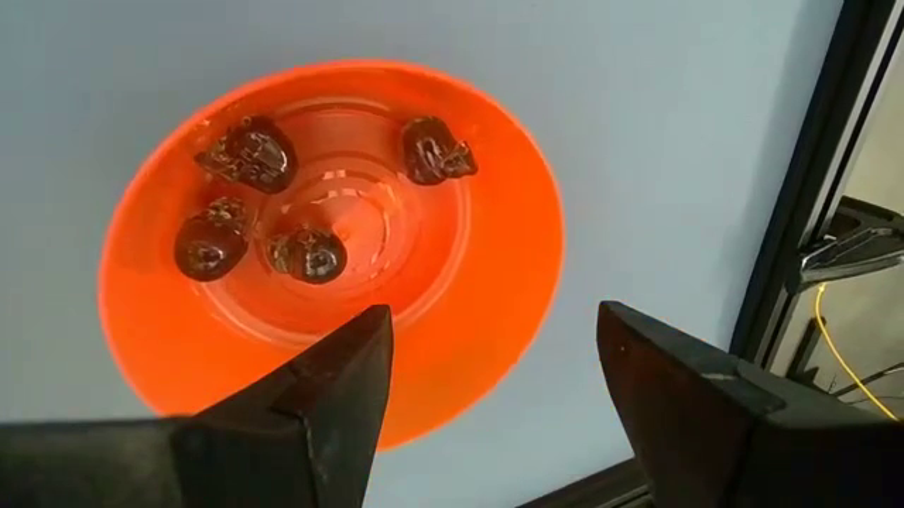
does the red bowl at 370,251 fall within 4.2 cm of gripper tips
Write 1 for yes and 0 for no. 0
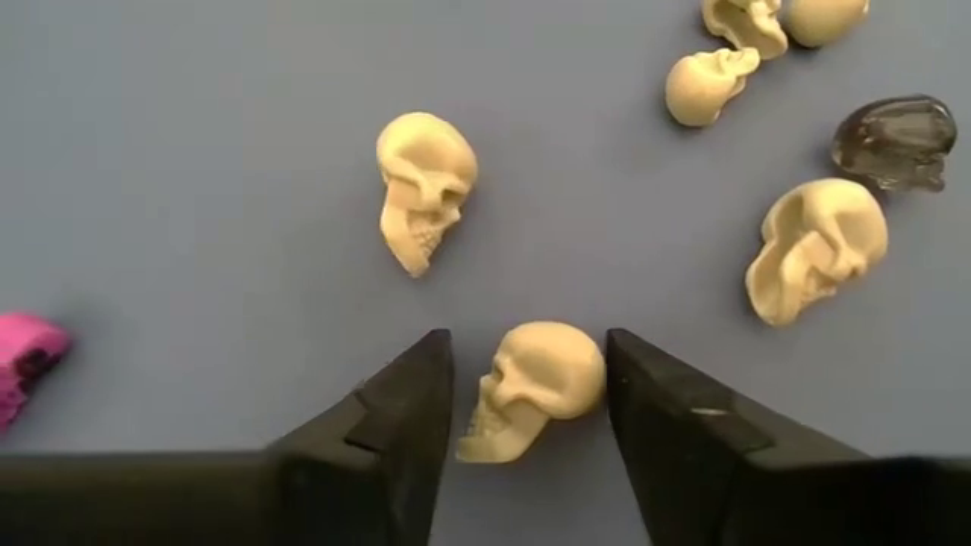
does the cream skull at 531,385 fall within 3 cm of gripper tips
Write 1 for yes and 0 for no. 1
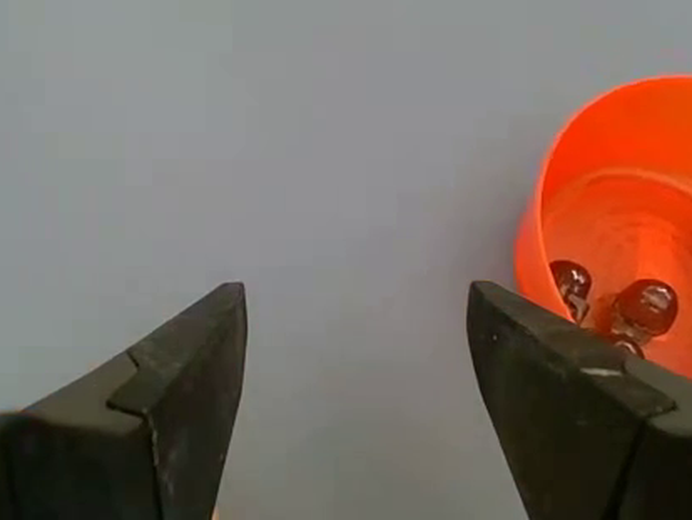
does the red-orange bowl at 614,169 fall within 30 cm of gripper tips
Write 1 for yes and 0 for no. 1
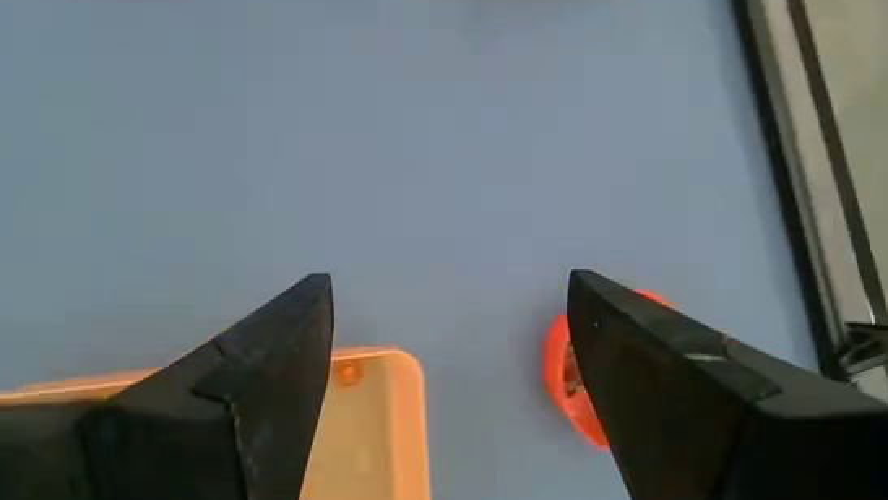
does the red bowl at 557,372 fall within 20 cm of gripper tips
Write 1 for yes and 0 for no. 0
